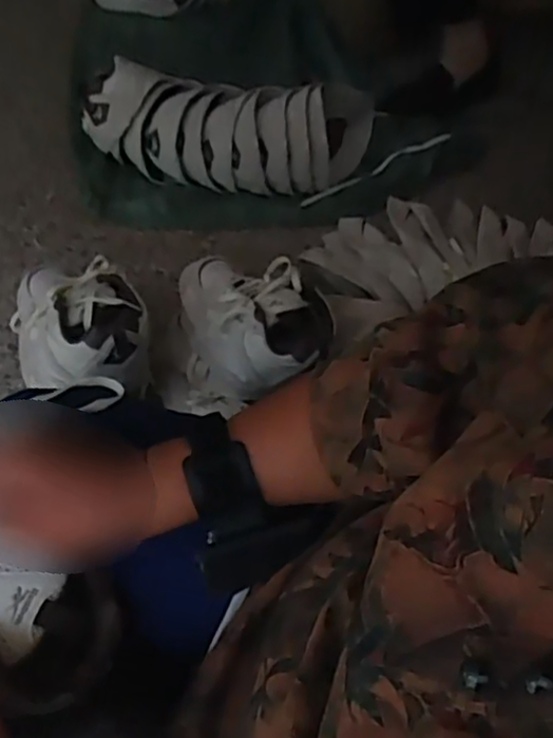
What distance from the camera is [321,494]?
385mm

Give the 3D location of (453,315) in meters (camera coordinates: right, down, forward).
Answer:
(0.084, -0.024, 0.350)

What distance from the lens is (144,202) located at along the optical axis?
47.53 inches

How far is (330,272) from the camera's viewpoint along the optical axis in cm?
103.0

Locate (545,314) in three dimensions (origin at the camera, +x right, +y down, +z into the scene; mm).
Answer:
(111, -21, 307)

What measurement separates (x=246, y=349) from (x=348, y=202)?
56.8 cm

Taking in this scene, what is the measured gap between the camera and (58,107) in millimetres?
1339

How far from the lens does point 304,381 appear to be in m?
0.39

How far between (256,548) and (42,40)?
140.0cm

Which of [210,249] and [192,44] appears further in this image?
[192,44]

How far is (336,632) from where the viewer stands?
0.32 metres

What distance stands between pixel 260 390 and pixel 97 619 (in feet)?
1.47

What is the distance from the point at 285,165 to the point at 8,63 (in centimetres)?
64.4

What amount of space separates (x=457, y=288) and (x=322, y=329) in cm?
45.0

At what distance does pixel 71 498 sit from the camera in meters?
0.38

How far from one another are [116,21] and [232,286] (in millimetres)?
889

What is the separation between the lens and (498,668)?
0.23 meters

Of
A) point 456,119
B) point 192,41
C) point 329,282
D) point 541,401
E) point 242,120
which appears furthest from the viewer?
point 192,41

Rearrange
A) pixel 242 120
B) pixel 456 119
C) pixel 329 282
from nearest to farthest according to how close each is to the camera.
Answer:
1. pixel 329 282
2. pixel 242 120
3. pixel 456 119

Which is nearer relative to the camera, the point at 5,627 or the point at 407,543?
the point at 407,543

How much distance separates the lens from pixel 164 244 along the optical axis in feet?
3.82

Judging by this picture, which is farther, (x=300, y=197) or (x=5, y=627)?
(x=300, y=197)

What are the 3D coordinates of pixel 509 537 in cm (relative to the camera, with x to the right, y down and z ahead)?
(7.4, 5.4, 22.5)
